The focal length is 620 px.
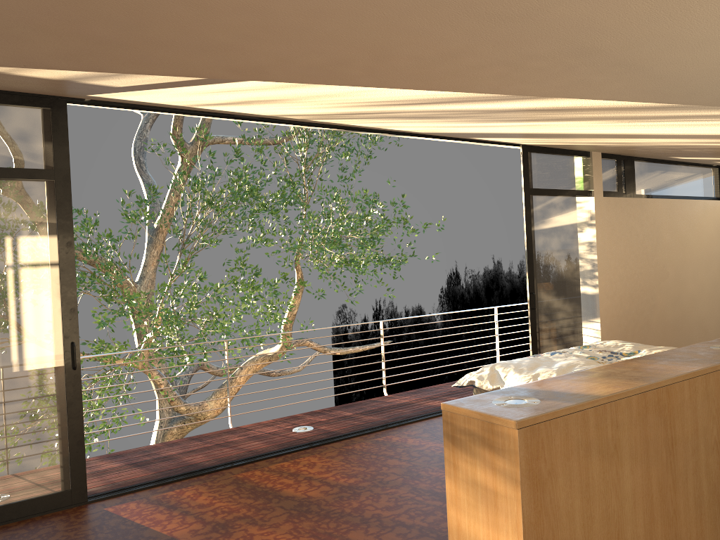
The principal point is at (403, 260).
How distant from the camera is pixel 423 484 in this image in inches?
152

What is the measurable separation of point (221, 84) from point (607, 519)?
7.91 ft

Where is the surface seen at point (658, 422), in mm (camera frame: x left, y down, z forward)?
(-823, 524, 2007)

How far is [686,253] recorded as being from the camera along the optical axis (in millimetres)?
7919

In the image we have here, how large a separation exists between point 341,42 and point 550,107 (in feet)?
4.41

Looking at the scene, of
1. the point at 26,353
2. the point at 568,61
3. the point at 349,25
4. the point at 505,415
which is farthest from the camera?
the point at 26,353

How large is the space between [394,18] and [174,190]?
38.2ft

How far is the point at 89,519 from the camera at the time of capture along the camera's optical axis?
11.7ft

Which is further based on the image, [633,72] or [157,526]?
[157,526]

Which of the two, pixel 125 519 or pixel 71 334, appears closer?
pixel 125 519

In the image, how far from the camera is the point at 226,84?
115 inches

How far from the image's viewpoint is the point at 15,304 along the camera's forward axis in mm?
3619

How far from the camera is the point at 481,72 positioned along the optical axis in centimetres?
255

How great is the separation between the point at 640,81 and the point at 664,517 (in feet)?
5.55

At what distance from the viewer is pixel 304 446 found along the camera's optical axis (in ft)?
15.5

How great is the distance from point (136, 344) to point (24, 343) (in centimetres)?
988

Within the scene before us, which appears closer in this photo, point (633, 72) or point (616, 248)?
point (633, 72)

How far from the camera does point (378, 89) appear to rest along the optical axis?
2.85 m

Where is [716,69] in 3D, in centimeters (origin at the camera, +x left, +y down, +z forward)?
(-123, -75, 243)

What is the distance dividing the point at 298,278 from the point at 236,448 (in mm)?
6383

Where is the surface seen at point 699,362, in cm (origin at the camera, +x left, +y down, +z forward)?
(-110, 38, 230)

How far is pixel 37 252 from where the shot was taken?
3689mm

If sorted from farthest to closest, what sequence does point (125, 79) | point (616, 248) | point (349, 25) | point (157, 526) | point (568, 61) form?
point (616, 248) → point (157, 526) → point (125, 79) → point (568, 61) → point (349, 25)
